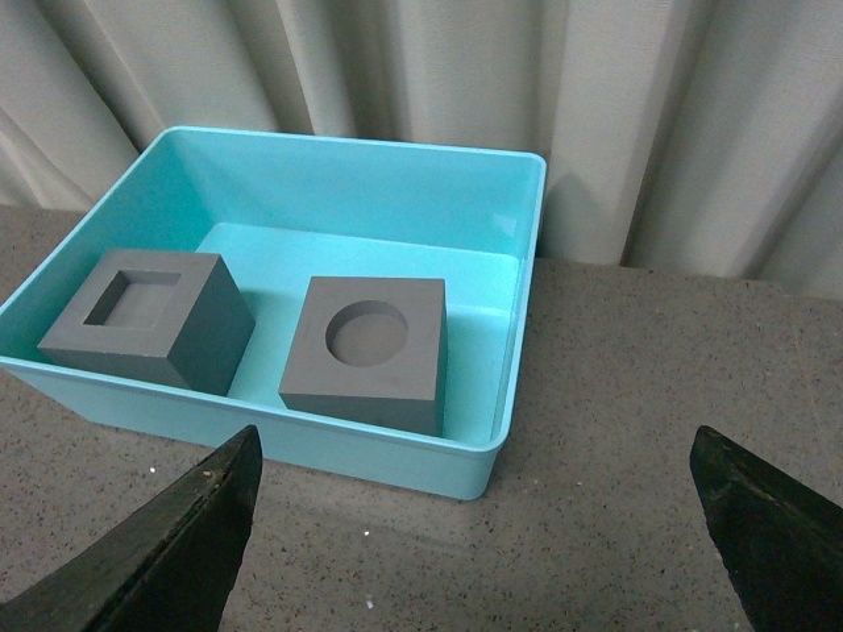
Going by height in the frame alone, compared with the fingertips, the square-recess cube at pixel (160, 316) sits higher.
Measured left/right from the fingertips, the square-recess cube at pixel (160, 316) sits 18 cm left.
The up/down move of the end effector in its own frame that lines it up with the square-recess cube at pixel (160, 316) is 9 cm down.
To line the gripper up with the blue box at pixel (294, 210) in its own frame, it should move 13 cm left and 8 cm down.
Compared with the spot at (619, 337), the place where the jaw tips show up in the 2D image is lower.
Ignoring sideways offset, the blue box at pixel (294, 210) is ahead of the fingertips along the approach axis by 39 cm.
